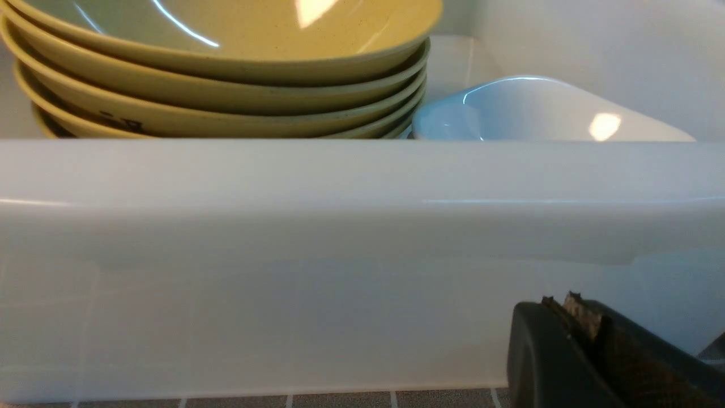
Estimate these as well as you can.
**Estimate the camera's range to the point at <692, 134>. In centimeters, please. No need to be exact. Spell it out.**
twenty-eight centimetres

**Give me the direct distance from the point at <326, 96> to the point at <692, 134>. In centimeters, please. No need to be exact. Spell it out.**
twenty-one centimetres

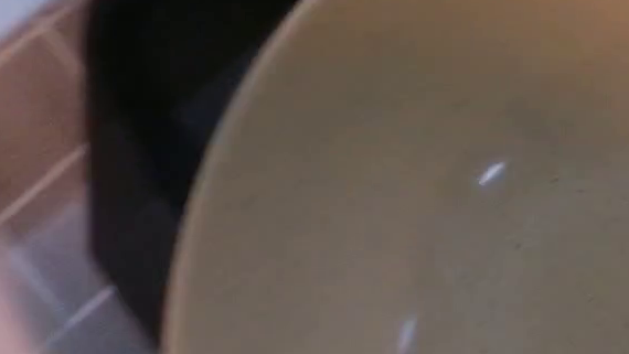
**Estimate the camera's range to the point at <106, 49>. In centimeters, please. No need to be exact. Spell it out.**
thirty-three centimetres

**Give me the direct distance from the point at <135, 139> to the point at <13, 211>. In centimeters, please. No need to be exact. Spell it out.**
five centimetres

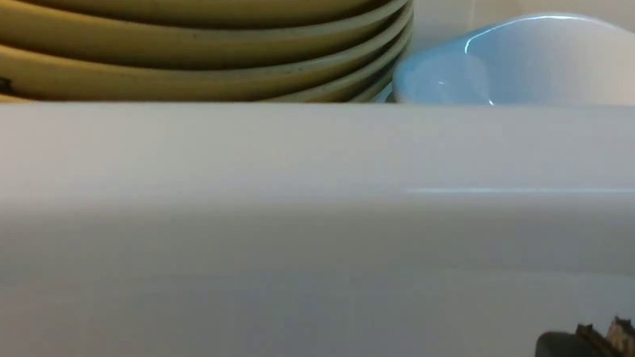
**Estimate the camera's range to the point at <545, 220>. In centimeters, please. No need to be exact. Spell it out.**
twelve centimetres

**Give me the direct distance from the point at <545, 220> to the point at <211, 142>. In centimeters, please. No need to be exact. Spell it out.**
six centimetres

